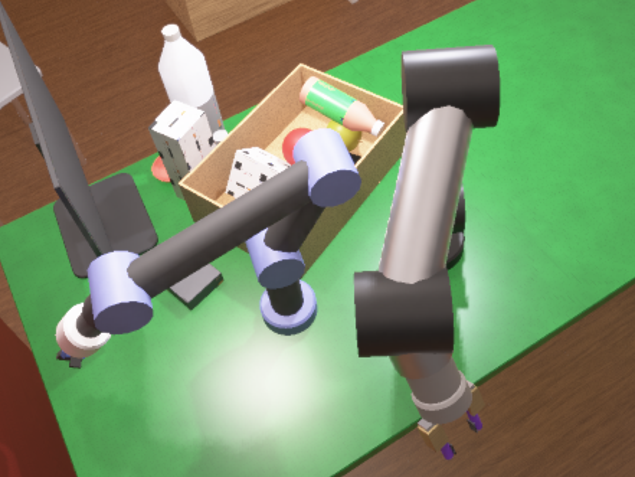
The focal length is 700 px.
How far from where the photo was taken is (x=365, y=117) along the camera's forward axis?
4.354 ft

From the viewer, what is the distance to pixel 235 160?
133.3 cm

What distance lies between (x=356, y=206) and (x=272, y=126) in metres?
0.266

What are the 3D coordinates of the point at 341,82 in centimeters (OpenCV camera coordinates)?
(5.0, -31.6, 139.7)

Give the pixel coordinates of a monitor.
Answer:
(108, 193)

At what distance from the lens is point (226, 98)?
2.824 meters

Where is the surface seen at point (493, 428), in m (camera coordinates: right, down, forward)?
(0.486, 0.524, 1.956)

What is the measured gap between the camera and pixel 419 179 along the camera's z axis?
78.2cm

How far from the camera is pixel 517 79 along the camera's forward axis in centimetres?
152.0

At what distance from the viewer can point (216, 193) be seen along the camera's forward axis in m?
1.395

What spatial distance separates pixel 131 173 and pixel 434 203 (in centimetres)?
87.6

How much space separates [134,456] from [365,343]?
54.2 centimetres

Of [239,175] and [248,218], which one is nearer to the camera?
[248,218]

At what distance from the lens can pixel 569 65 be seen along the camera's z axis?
153.0 centimetres

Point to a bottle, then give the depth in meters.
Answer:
(339, 107), 1.331 meters

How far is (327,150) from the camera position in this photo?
0.944 meters

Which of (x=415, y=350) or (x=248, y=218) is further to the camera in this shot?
(x=248, y=218)

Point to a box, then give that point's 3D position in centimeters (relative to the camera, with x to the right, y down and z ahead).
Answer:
[197, 286], at (-21.5, 8.4, 126.1)

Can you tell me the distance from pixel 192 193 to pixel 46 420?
2.205 feet
